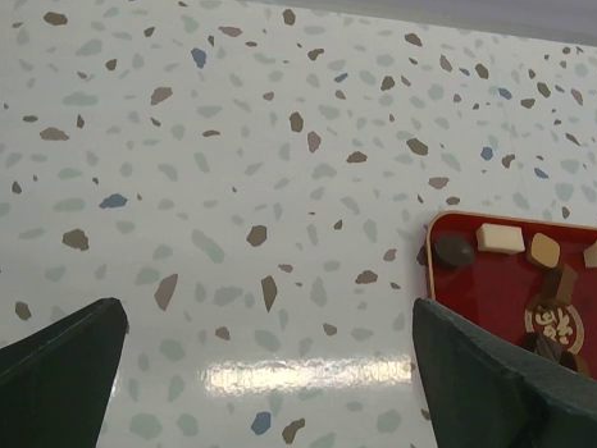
In the depth comparison of pixel column 396, row 213 and pixel column 563, row 129, the closer one is pixel column 396, row 213.
Measured from the camera, pixel column 313, row 8 sits behind pixel column 565, row 311 by 0.074 m.
Seen from the camera, of pixel column 137, row 94 and pixel column 136, row 341 the further one is pixel column 137, row 94.
Pixel column 58, row 31 appears at a camera distance of 0.416 m.
